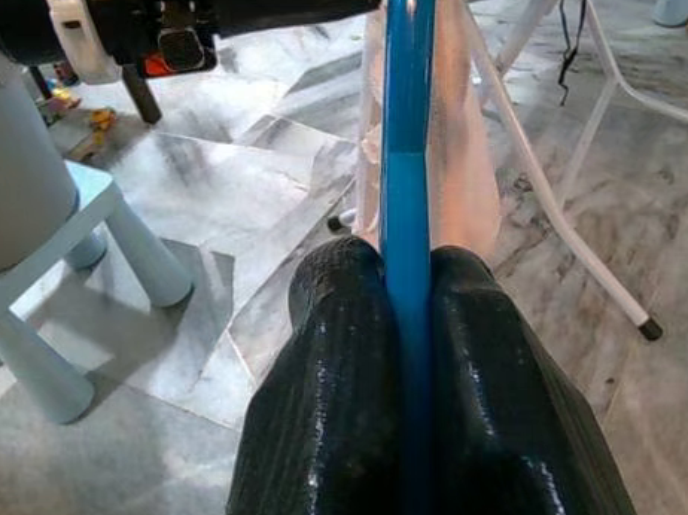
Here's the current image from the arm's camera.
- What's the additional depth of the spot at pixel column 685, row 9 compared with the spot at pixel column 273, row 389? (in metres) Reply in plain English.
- About 1.435 metres.
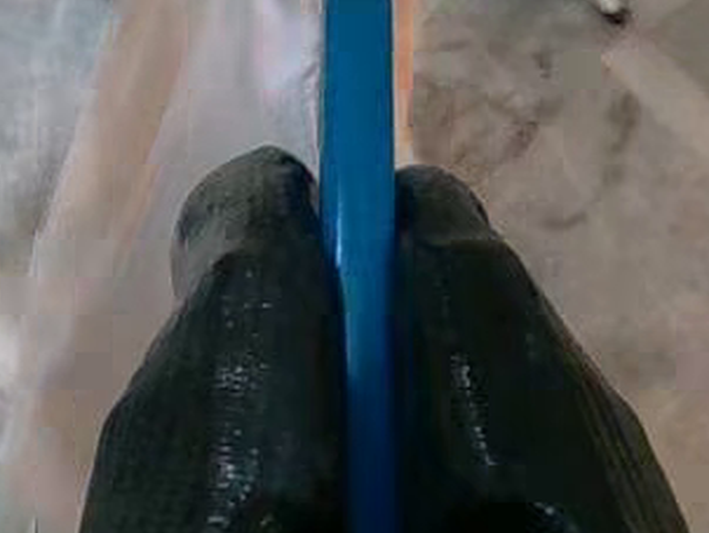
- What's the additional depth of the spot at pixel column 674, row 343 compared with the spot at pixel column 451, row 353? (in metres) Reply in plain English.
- About 1.058 metres.
